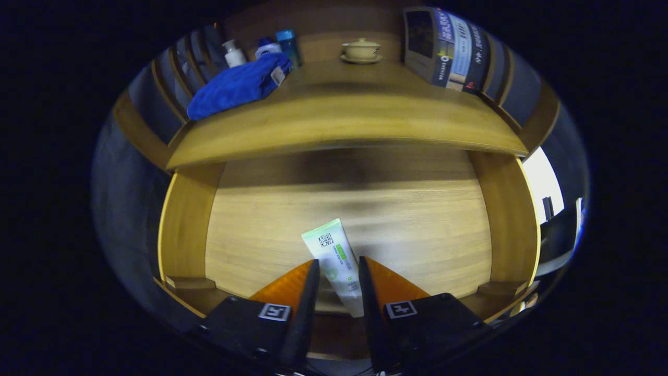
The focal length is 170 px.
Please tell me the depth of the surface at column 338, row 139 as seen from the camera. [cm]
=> 14.2
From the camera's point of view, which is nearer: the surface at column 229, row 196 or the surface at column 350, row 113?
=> surface at column 350, row 113
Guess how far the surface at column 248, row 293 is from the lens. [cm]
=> 19.6
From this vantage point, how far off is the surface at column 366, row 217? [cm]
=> 23.7
